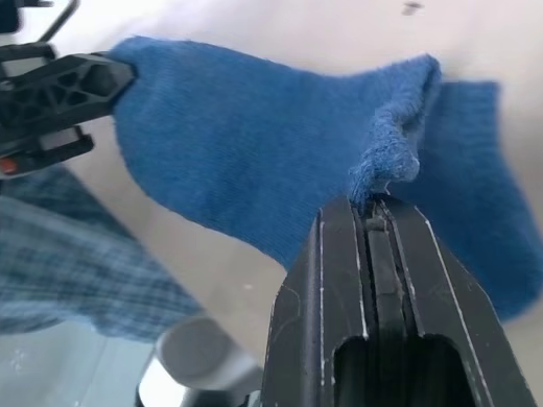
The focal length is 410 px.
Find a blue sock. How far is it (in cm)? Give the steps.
Pixel: (242, 142)
Edge pixels: (116, 107), (521, 198)
Size in pixels = √((521 - 116)² + (198 - 107)²) = 415 px
Physical size ≈ 16.3 cm
Distance = focal length × physical size / size in pixels = 410 × 16.3 / 415 = 16.1 cm
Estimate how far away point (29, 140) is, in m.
0.193
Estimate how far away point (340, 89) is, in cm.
16.5
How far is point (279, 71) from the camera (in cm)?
17.6
